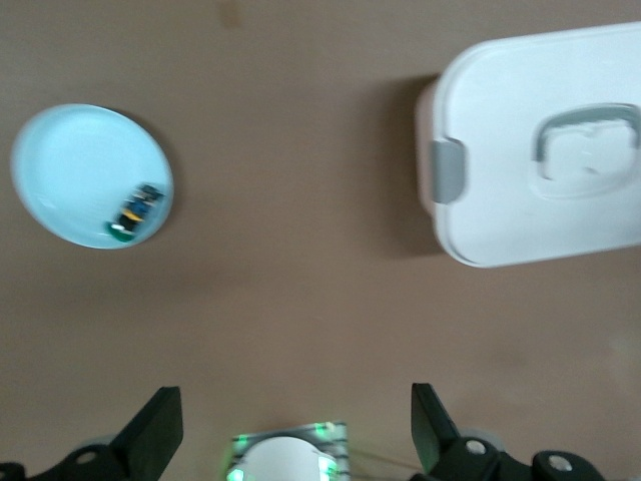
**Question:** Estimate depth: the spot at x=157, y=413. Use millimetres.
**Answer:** Roughly 129mm.

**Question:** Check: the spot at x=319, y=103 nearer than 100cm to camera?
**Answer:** Yes.

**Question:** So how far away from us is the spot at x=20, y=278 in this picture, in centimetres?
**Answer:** The spot at x=20, y=278 sits about 54.3cm away.

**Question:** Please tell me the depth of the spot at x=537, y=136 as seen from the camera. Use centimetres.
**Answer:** Maybe 40.2cm.

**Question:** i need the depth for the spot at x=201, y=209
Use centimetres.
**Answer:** The camera is 53.8cm from the spot at x=201, y=209.

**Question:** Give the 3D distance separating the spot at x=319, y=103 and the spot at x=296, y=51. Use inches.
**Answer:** It's about 2.7in.

